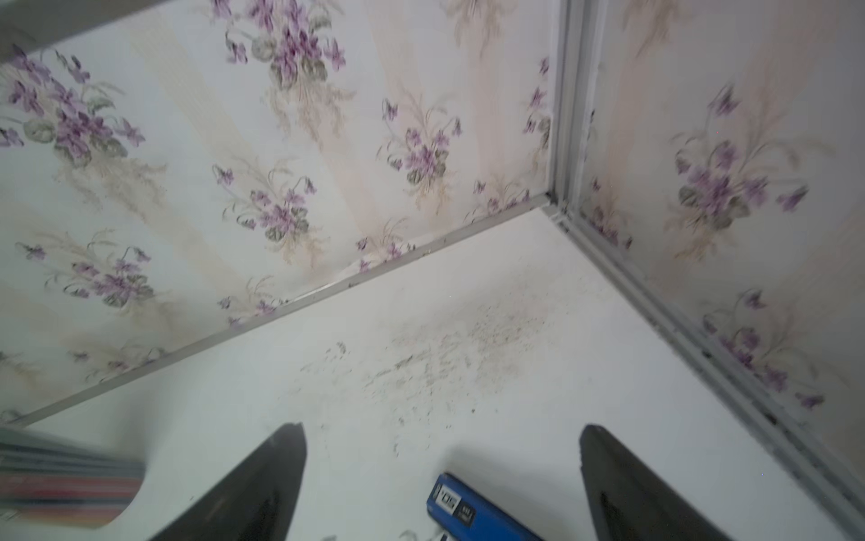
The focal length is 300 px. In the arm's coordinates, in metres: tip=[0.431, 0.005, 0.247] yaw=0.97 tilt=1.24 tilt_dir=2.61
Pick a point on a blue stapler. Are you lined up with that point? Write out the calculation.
Blue stapler: at (467, 511)
Spot straight below the gripper: (486, 535)
Gap right in the picture ≈ -0.013 m
Gap up in the picture ≈ 0.013 m
Picture right, in the arm's axes = (cos(yaw), sin(yaw)) = (cos(0.97), sin(0.97)) = (0.565, 0.825)
Picture up, in the arm's axes = (-sin(yaw), cos(yaw)) = (-0.825, 0.565)
Move = gap right × picture right + gap up × picture up = -0.013 × (0.565, 0.825) + 0.013 × (-0.825, 0.565) = (-0.018, -0.003) m
Goal = tip + move = (0.431, 0.005) + (-0.018, -0.003) = (0.413, 0.002) m
Length of the move = √((-0.018)² + (-0.003)²) = 0.018 m
Lined up (within 0.02 m)? 0.018 < 0.02, so yes
